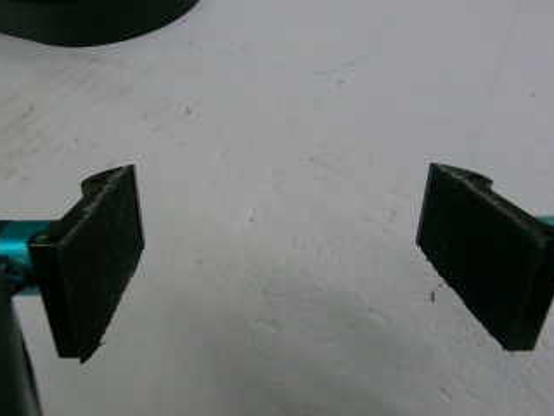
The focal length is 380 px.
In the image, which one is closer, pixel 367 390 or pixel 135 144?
pixel 367 390

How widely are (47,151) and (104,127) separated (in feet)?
0.103

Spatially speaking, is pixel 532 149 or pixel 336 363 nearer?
pixel 336 363

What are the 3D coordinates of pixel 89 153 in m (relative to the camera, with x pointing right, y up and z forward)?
(-0.096, 0.028, 0.185)

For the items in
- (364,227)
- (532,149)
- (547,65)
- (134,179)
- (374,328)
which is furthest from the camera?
(547,65)

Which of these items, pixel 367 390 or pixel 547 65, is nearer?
pixel 367 390

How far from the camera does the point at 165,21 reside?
0.265 meters

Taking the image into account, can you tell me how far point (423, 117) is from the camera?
19.4cm

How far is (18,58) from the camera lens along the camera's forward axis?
25.0 centimetres

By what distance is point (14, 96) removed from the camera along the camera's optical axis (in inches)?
8.68

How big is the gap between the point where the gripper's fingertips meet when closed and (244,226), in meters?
0.044

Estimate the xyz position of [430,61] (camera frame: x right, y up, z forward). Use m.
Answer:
(0.089, 0.085, 0.225)

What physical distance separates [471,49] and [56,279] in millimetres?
251

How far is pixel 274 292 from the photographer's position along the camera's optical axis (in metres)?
0.136

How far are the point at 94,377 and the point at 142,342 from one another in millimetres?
18

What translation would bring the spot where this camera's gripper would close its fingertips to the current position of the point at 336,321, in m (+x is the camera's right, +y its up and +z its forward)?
(0.019, -0.032, 0.016)

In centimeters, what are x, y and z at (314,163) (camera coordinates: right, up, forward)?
(1.7, 2.0, 17.6)

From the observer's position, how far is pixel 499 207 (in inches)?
3.22

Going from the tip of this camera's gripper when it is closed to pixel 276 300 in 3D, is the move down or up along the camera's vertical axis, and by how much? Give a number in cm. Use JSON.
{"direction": "down", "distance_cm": 2.6}

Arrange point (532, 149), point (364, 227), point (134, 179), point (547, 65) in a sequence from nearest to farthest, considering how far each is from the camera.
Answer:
point (134, 179)
point (364, 227)
point (532, 149)
point (547, 65)

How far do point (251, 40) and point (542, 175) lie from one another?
180 mm

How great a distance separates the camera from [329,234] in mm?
151

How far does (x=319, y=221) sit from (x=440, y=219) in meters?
0.059

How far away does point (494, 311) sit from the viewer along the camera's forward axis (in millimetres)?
83

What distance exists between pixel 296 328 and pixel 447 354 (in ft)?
0.155

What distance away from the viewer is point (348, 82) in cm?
21.5

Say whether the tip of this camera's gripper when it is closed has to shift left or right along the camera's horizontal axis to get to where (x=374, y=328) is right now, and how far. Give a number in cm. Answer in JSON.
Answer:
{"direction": "right", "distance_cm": 3.1}
